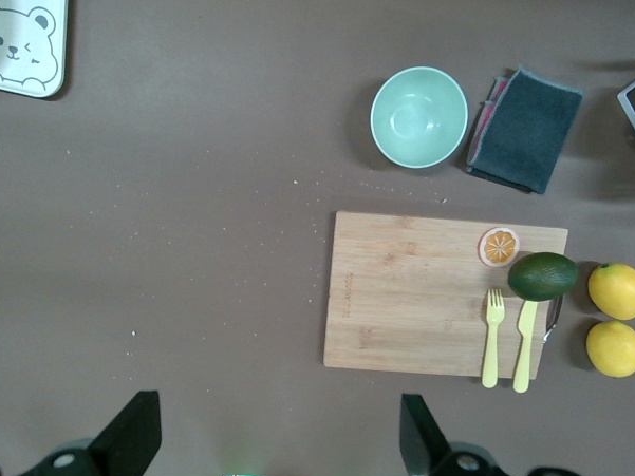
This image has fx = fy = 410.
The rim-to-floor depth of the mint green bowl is 1.5 inches.
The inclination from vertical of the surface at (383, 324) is 89 deg.
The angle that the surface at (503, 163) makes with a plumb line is 87 deg.
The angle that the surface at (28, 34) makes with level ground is 3 deg.
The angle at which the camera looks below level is 80 deg.
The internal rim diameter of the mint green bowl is 4.2 inches.
